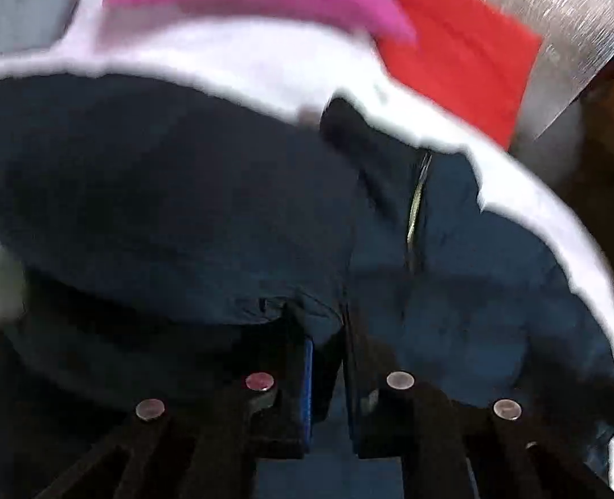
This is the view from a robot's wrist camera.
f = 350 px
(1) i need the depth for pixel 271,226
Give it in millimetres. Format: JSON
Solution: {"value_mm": 140}
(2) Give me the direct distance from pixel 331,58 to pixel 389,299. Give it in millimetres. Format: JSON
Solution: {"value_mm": 327}
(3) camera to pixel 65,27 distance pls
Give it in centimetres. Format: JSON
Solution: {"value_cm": 28.1}
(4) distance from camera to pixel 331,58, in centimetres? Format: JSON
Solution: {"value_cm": 39.8}
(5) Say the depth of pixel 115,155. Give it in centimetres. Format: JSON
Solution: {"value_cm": 14.2}
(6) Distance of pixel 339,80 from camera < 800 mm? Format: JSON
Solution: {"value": true}
